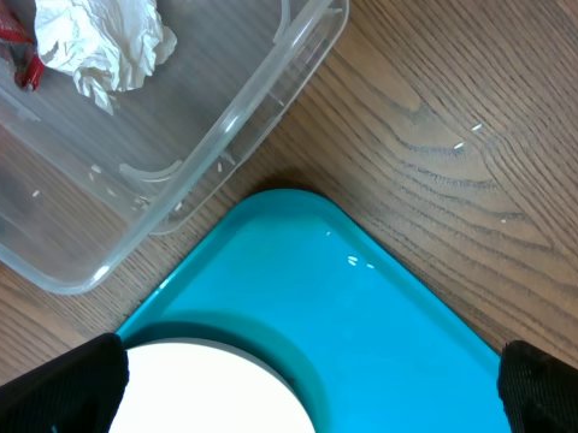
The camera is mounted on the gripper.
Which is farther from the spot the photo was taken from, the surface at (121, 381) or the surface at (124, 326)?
the surface at (124, 326)
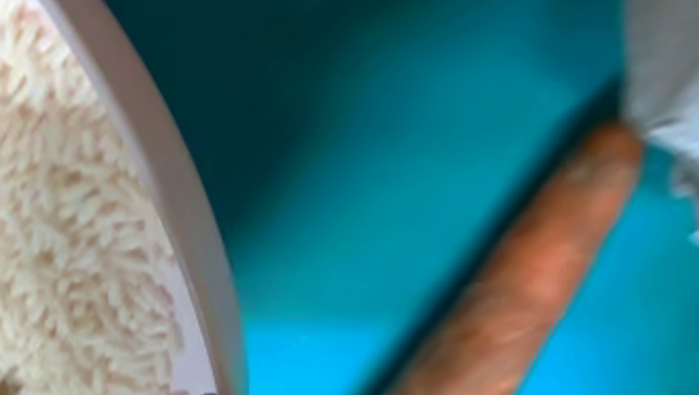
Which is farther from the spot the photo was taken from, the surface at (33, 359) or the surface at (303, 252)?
the surface at (303, 252)
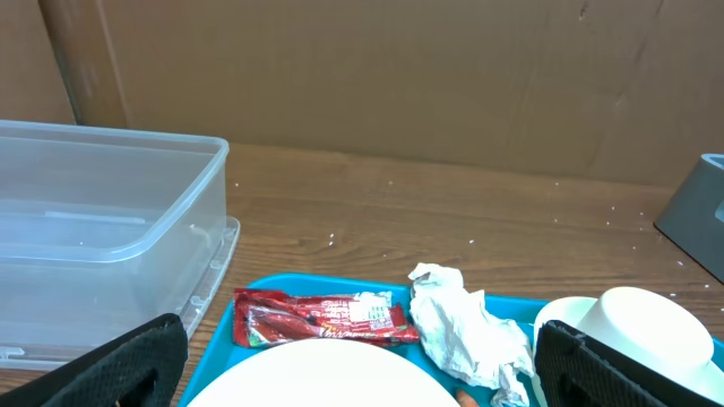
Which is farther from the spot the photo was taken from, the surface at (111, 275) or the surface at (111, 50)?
the surface at (111, 50)
